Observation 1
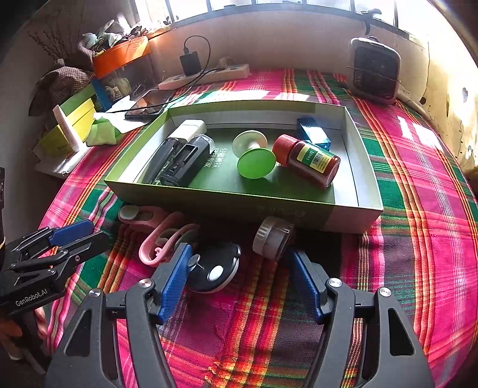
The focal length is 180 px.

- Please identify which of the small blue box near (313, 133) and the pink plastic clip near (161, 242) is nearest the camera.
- the pink plastic clip
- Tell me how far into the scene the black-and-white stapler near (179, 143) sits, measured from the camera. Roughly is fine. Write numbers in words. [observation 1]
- one hundred ninety-one millimetres
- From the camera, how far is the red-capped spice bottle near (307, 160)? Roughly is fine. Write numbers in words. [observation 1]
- one hundred thirty-four millimetres
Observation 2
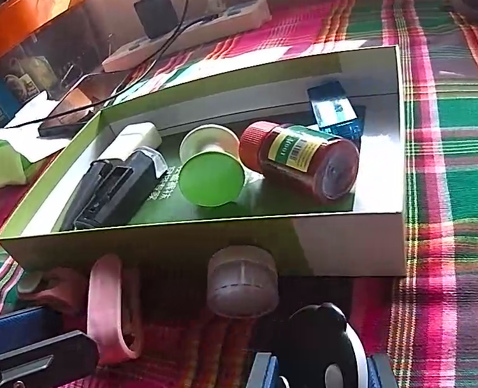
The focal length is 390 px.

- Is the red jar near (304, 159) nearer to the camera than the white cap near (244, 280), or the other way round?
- the white cap
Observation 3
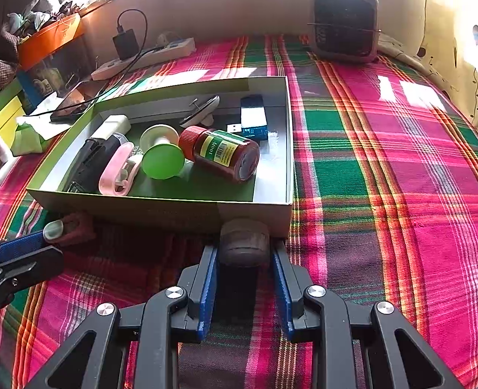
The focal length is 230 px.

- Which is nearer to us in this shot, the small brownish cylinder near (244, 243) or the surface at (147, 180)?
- the small brownish cylinder near (244, 243)
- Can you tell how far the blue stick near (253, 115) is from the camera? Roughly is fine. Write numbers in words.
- one hundred ninety millimetres
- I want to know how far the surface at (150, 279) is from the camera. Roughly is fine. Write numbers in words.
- one hundred thirty millimetres
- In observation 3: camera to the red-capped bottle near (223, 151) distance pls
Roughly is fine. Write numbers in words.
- one hundred forty-six millimetres
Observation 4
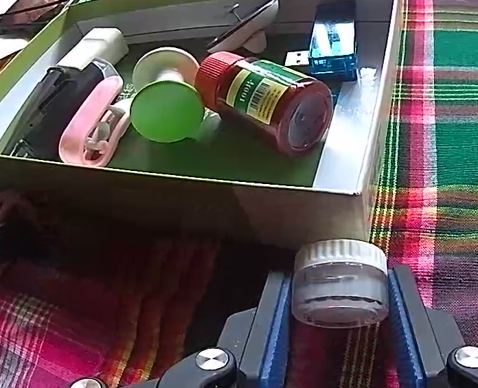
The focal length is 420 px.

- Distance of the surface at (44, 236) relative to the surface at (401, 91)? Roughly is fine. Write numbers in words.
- one hundred seventy-nine millimetres
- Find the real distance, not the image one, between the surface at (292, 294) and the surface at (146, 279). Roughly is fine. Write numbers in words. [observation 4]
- sixty-six millimetres
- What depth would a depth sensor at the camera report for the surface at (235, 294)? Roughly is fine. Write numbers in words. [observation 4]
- one hundred forty-two millimetres
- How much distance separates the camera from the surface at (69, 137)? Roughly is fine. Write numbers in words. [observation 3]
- two hundred eight millimetres
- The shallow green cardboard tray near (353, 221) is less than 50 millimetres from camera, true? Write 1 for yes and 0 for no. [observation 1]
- 0
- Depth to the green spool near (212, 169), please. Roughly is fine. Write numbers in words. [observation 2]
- one hundred ninety-seven millimetres
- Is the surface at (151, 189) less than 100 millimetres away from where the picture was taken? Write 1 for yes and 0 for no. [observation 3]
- 0
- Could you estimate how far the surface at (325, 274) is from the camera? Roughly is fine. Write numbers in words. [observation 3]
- one hundred eighteen millimetres
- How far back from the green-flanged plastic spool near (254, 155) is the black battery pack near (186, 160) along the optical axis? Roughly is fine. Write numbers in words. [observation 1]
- twenty-four millimetres
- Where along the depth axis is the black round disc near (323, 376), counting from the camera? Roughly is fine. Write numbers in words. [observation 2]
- ninety-eight millimetres
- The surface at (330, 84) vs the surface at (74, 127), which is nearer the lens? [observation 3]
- the surface at (74, 127)
